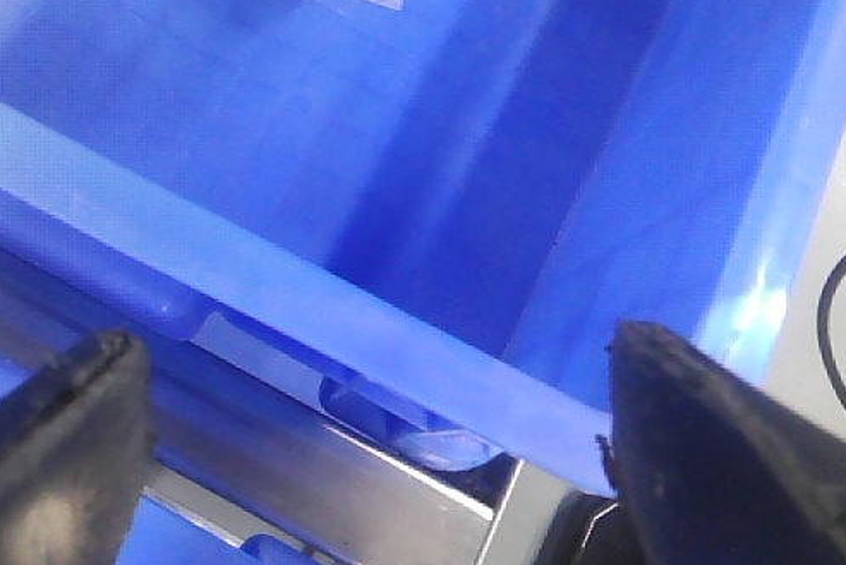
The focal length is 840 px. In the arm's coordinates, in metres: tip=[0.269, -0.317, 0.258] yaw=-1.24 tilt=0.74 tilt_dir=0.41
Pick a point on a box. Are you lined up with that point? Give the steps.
Box: pixel (333, 313)
Spot straight below the gripper: (380, 488)
Offset right in the picture ≈ -0.008 m
Offset up in the picture ≈ 0.027 m
Picture right, in the arm's axes = (cos(yaw), sin(yaw)) = (cos(-1.24), sin(-1.24)) = (0.325, -0.946)
Picture up, in the arm's axes = (-sin(yaw), cos(yaw)) = (0.946, 0.325)
Move = offset right * picture right + offset up * picture up = -0.008 * (0.325, -0.946) + 0.027 * (0.946, 0.325) = (0.023, 0.016) m
New position = tip + move = (0.269, -0.317) + (0.023, 0.016) = (0.292, -0.301) m
Length of the move = sqrt(0.023^2 + 0.016^2) = 0.028 m
Lined up (within 0.02 m)? 0.028 >= 0.02, so no
